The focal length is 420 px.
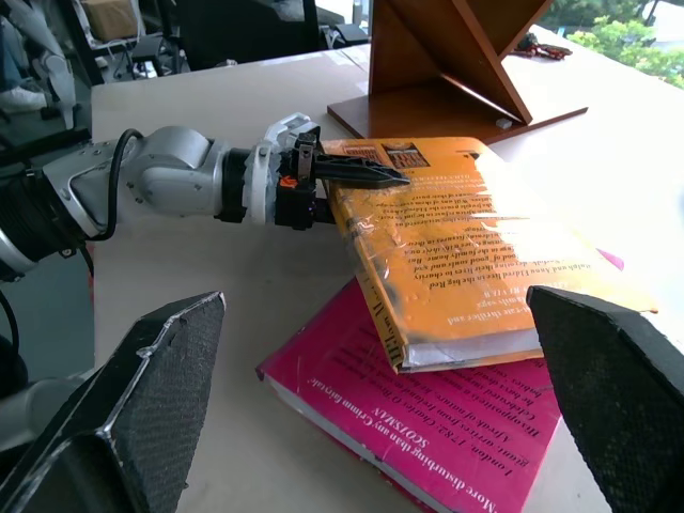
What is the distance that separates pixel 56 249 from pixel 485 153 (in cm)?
36.2

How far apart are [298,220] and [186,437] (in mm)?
249

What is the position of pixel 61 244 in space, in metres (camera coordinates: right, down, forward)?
(-0.206, -0.009, 0.312)

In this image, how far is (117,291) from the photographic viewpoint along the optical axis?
0.32m

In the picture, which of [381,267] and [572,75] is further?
[572,75]

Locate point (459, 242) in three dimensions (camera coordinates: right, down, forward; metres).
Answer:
(0.079, -0.009, 0.271)

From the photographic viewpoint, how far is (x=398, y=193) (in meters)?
0.31

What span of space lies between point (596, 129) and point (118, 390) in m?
0.62

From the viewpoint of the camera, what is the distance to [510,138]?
51.7 centimetres

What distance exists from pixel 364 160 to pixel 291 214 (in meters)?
0.07

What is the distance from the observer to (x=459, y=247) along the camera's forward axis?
26.6cm

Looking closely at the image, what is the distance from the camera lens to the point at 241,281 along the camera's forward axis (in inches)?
12.90

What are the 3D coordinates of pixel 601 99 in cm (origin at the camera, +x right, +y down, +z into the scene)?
(37.9, -22.4, 59.7)

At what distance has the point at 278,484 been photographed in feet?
0.74

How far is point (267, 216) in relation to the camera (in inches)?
12.31

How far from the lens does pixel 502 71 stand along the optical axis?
1.547ft

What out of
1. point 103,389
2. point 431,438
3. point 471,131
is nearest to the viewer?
point 103,389

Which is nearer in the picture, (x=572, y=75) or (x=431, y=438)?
(x=431, y=438)

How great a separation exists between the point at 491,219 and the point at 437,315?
0.355 ft

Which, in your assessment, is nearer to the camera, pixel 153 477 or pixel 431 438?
pixel 153 477

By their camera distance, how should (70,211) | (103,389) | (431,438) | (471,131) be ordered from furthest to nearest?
(471,131)
(70,211)
(431,438)
(103,389)

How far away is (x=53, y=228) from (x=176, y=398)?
0.957 ft

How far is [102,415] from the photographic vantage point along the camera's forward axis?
0.06 m
